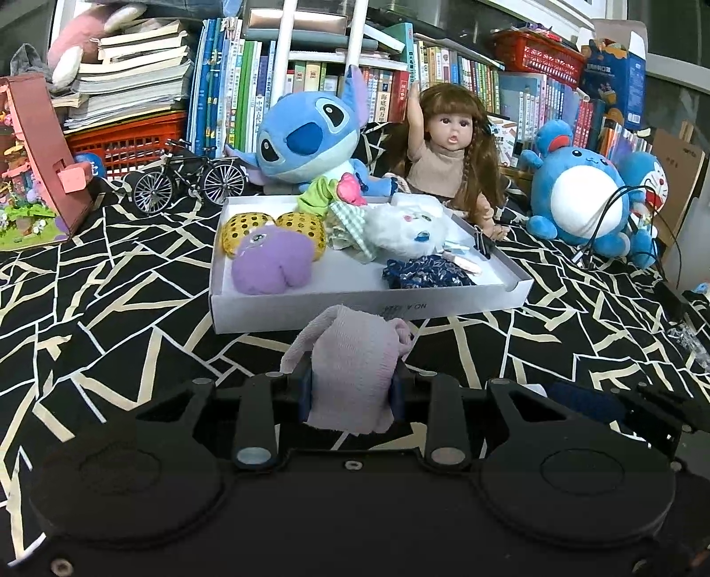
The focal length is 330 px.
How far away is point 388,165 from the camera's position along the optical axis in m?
0.54

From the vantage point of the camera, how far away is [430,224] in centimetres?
31.2

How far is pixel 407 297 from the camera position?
0.864ft

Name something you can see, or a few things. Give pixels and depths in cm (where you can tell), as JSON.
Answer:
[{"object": "blue Stitch plush", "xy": [306, 138], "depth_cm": 38.8}, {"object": "white tray", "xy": [355, 306]}, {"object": "round blue plush", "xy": [581, 195], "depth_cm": 45.5}, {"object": "white fluffy toy", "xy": [404, 227], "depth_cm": 30.1}, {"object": "dark blue floral cloth", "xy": [426, 273], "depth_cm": 29.4}, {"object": "toy bicycle", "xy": [191, 178], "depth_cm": 44.4}]

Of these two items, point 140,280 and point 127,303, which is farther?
point 140,280

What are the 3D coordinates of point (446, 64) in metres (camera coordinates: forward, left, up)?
(0.528, -0.182, 0.420)

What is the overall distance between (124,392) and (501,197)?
20.99 inches

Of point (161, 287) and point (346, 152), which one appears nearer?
point (161, 287)

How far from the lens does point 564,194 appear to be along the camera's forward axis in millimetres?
472

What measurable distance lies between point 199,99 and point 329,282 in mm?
368

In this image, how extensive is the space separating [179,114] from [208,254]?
0.809 feet

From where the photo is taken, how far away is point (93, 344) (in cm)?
19.6

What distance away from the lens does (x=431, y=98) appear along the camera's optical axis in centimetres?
42.9

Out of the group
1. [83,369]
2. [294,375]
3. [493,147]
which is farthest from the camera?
[493,147]

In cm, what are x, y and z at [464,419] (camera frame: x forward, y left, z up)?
(7.1, -2.6, -3.3)

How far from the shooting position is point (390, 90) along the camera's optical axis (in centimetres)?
51.2

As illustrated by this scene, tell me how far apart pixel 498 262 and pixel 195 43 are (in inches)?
21.78

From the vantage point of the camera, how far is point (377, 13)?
0.47m
